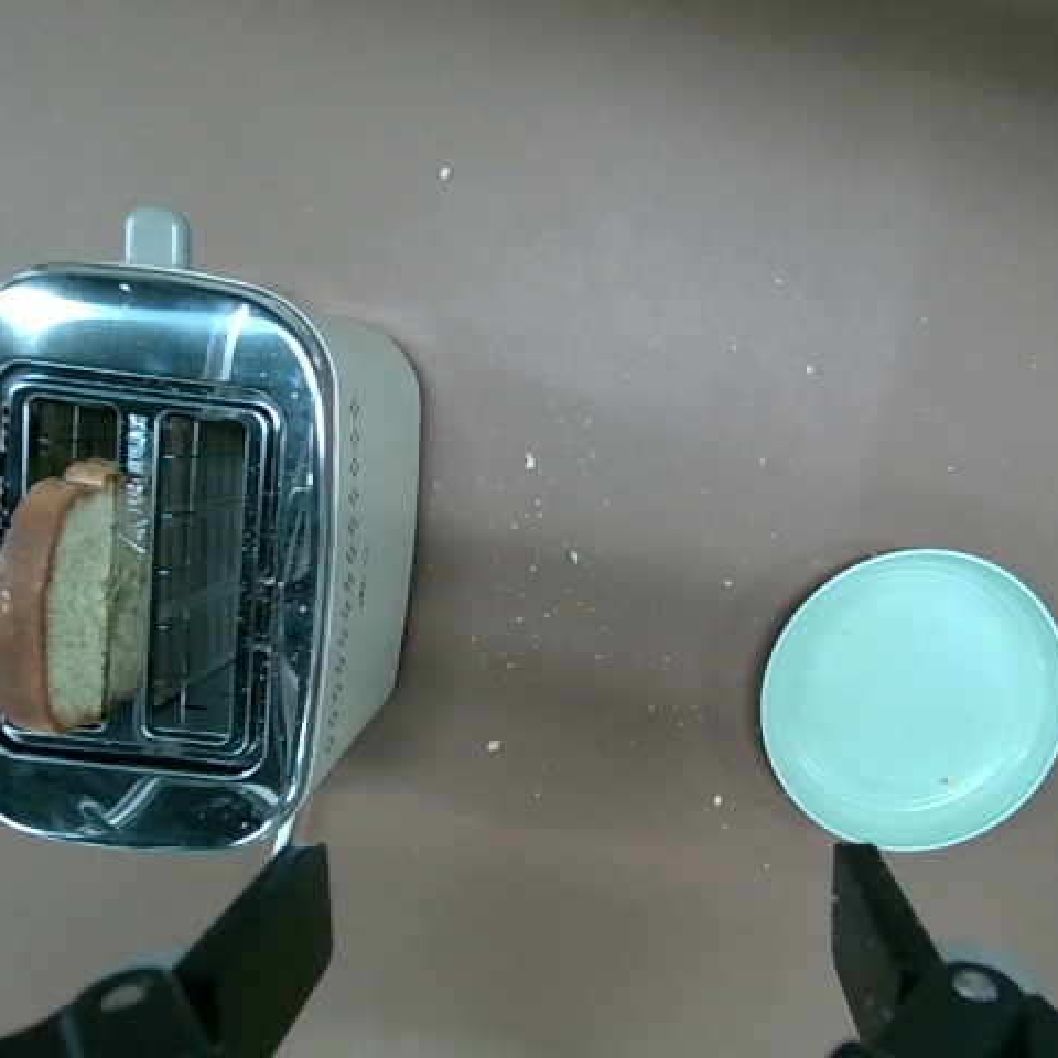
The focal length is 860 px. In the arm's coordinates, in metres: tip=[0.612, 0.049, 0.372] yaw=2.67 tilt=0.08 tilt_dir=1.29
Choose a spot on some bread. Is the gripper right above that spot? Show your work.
Bread: at (69, 611)
Where the gripper would land: (612, 538)
Gap right in the picture: about -0.201 m
Gap up in the picture: about 0.013 m (measured in the arm's xy plane; from this camera angle, the point appears below the landing spot)
Picture right, in the arm's axes = (cos(yaw), sin(yaw)) = (cos(2.67), sin(2.67)) = (-0.891, 0.454)
Picture up, in the arm's axes = (-sin(yaw), cos(yaw)) = (-0.454, -0.891)
Move = gap right * picture right + gap up * picture up = -0.201 * (-0.891, 0.454) + 0.013 * (-0.454, -0.891) = (0.173, -0.103) m
New position = tip + move = (0.612, 0.049) + (0.173, -0.103) = (0.785, -0.054) m
Length of the move = sqrt(0.173^2 + (-0.103)^2) = 0.201 m
Lined up (within 0.02 m)? 0.201 >= 0.02, so no
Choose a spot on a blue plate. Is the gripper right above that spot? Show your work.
Blue plate: at (918, 684)
Where the gripper would land: (612, 538)
Gap right in the picture: about 0.195 m
Gap up in the picture: about -0.100 m
Picture right, in the arm's axes = (cos(yaw), sin(yaw)) = (cos(2.67), sin(2.67)) = (-0.891, 0.454)
Picture up, in the arm's axes = (-sin(yaw), cos(yaw)) = (-0.454, -0.891)
Move = gap right * picture right + gap up * picture up = 0.195 * (-0.891, 0.454) + (-0.100) * (-0.454, -0.891) = (-0.128, 0.178) m
New position = tip + move = (0.612, 0.049) + (-0.128, 0.178) = (0.484, 0.227) m
Length of the move = sqrt((-0.128)^2 + 0.178^2) = 0.219 m
Lined up (within 0.02 m)? 0.219 >= 0.02, so no
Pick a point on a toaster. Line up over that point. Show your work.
Toaster: at (256, 417)
Where the gripper would land: (612, 538)
Gap right in the picture: about -0.139 m
Gap up in the picture: about 0.083 m
Picture right, in the arm's axes = (cos(yaw), sin(yaw)) = (cos(2.67), sin(2.67)) = (-0.891, 0.454)
Picture up, in the arm's axes = (-sin(yaw), cos(yaw)) = (-0.454, -0.891)
Move = gap right * picture right + gap up * picture up = -0.139 * (-0.891, 0.454) + 0.083 * (-0.454, -0.891) = (0.086, -0.137) m
New position = tip + move = (0.612, 0.049) + (0.086, -0.137) = (0.698, -0.088) m
Length of the move = sqrt(0.086^2 + (-0.137)^2) = 0.162 m
Lined up already (within 0.02 m)? 0.162 >= 0.02, so no
